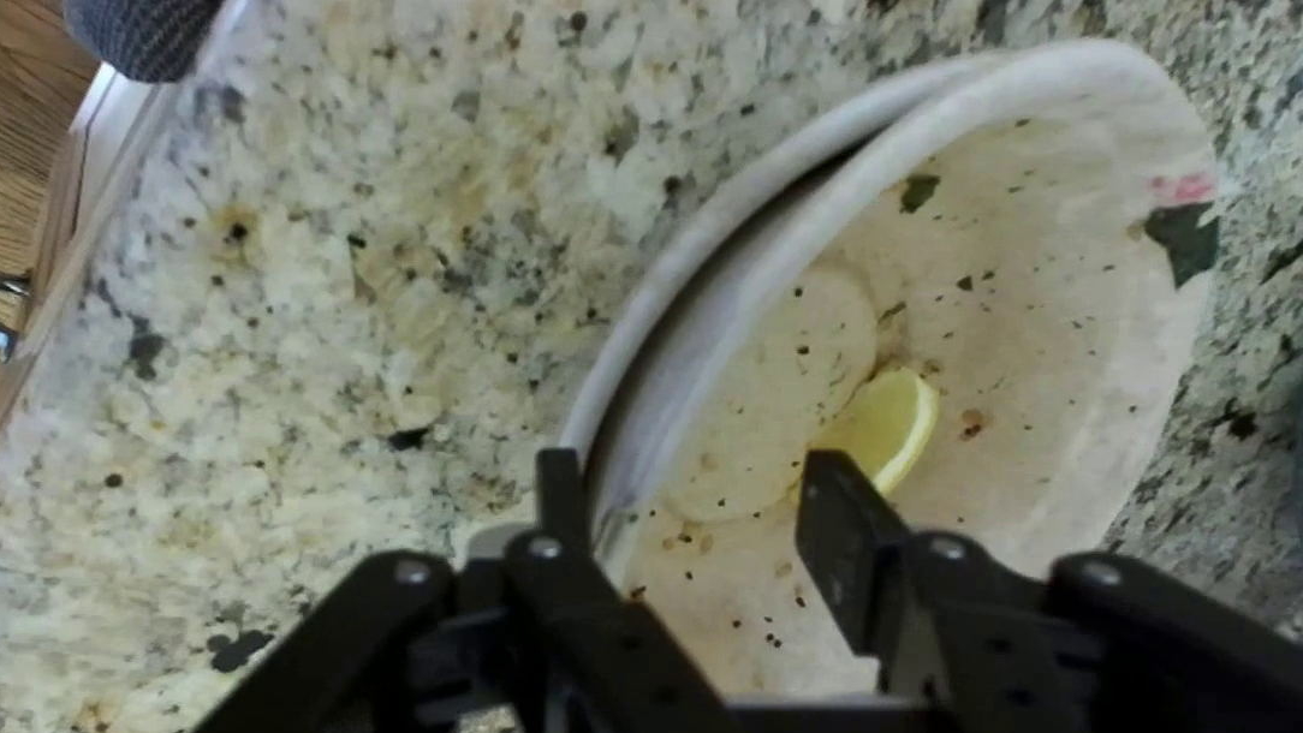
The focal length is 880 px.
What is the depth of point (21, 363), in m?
0.405
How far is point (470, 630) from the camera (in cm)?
11.6
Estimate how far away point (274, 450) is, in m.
0.222
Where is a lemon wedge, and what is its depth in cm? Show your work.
Pixel: (878, 430)
Opposite edges: (850, 400), (922, 451)
Size in pixels = √((922 − 850)² + (451 − 400)²) = 88 px
Physical size ≈ 2.6 cm
Depth = focal length × physical size / size in pixels = 880 × 2.6 / 88 = 26.0 cm
